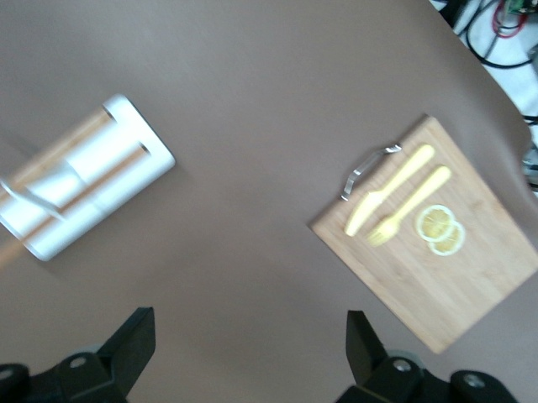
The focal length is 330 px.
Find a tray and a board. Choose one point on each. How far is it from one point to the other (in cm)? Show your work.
Tray: at (142, 147), depth ≈ 34.7 cm
Board: at (471, 285), depth ≈ 53.7 cm
Difference in the image plane ≈ 50.9 cm
Depth difference = 53.7 − 34.7 = 19.0 cm
Distance = √(difference in the image plane² + depth difference²) = √(50.9² + 19.0²) = 54.3 cm
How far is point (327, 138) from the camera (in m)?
0.466
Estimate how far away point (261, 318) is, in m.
0.520
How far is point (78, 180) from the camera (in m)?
0.419
